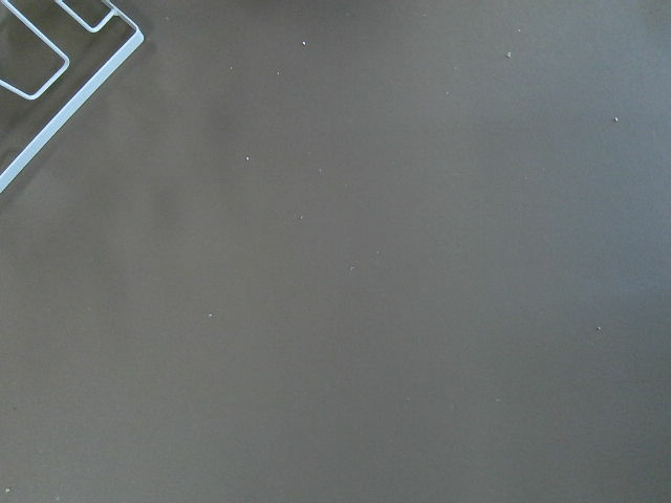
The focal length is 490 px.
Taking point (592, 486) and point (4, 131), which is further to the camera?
point (592, 486)

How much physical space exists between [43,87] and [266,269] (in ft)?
0.737

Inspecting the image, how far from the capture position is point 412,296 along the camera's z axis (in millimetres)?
405

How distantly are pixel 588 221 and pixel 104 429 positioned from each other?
17.07 inches

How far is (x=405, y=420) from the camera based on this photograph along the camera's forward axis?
400mm

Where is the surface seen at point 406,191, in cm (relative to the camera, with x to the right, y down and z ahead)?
(5.9, -5.3, 40.9)

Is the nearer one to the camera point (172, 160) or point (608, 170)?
point (172, 160)

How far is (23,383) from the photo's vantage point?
371 millimetres

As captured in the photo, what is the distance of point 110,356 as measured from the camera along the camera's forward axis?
0.378 metres

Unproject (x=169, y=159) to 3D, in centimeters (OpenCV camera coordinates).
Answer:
(-13.3, -7.6, 39.0)

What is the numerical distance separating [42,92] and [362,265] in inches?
11.33

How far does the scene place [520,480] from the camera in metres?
0.408

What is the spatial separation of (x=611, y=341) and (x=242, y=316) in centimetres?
31.6

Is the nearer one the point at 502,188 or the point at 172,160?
the point at 172,160

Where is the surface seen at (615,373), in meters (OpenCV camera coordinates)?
(0.242, 0.103, 0.421)

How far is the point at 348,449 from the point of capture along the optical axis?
39.4 centimetres

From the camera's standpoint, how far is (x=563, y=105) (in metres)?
0.427

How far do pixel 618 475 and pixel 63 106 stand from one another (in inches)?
21.72

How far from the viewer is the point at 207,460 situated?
0.382 m

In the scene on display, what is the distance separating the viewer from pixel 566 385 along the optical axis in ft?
1.365

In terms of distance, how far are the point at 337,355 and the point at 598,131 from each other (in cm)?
30.1
